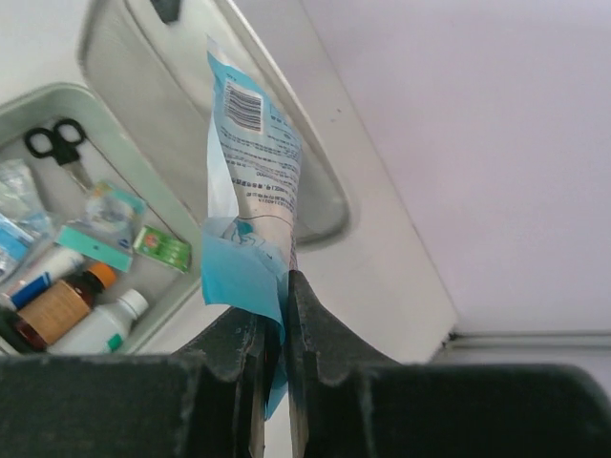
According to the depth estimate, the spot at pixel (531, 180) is 25.4 inches from the camera.
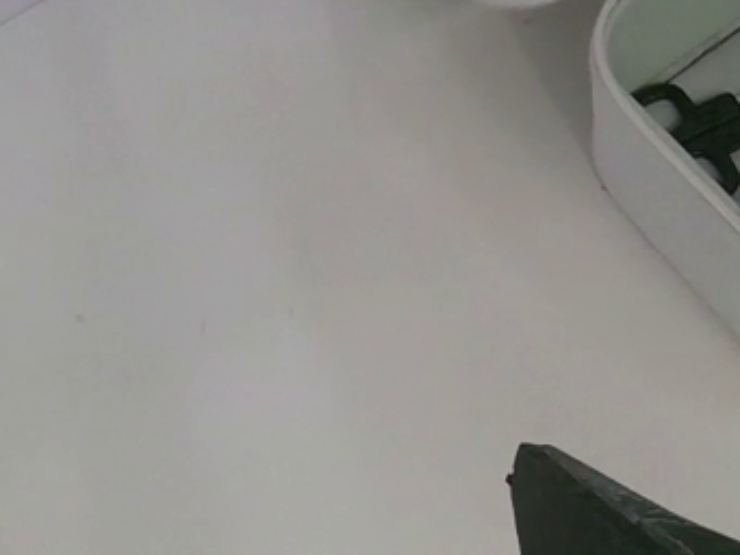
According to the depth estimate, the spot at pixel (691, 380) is 15.7 inches from the camera.
